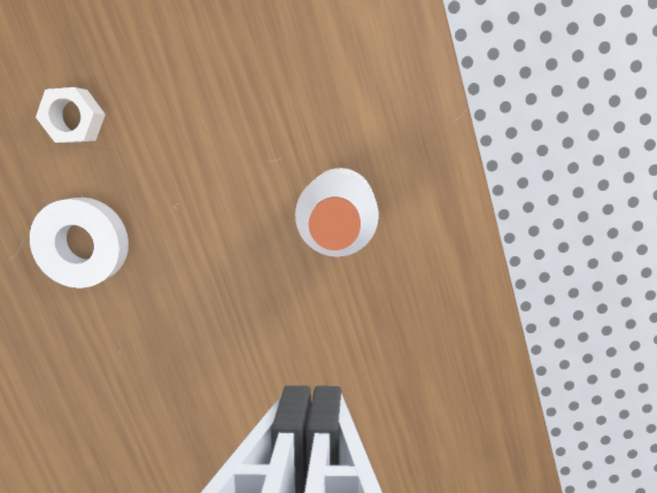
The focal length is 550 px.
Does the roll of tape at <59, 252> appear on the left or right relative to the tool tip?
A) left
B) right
A

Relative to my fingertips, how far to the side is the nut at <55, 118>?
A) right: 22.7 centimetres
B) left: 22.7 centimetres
B

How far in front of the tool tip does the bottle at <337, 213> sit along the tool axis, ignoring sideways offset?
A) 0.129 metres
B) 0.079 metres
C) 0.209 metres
C

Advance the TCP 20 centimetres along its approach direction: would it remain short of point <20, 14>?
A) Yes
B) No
A

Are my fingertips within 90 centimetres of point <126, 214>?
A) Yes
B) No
A

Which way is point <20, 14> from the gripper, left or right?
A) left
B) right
A

